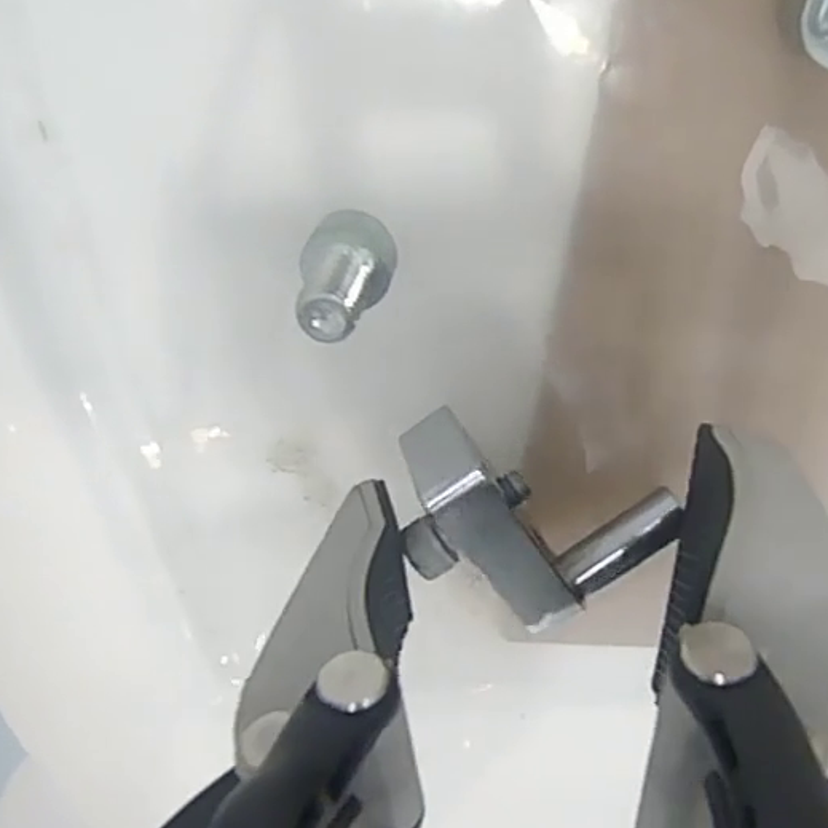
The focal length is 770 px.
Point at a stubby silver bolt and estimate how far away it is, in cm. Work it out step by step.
Pixel: (342, 270)
Edge pixels: (305, 243), (374, 305)
Apparent span = √((374 - 305)² + (305 - 243)²) = 93 px
True span ≈ 1.4 cm
Distance from the camera = focal length · true span / apparent span = 770 · 1.4 / 93 = 11.6 cm
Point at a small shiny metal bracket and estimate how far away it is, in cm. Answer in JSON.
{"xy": [490, 536], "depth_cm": 12.2}
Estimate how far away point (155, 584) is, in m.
0.153
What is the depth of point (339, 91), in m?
0.100
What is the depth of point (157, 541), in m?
0.146
